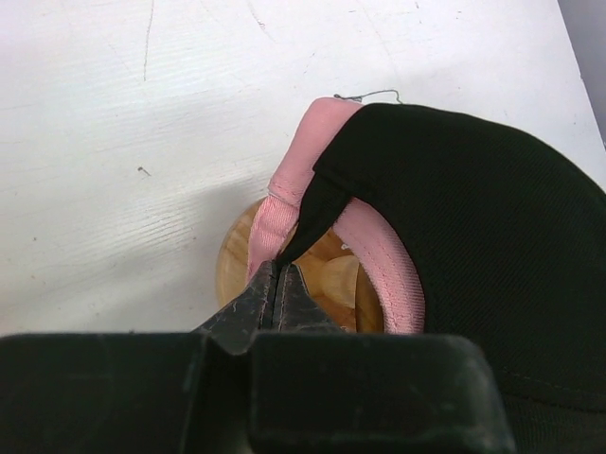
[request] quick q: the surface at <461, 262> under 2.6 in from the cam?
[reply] No
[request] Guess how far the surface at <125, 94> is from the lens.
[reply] Approximately 11.5 in
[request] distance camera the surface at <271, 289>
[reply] Approximately 4.5 in
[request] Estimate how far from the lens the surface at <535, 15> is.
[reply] Approximately 19.2 in
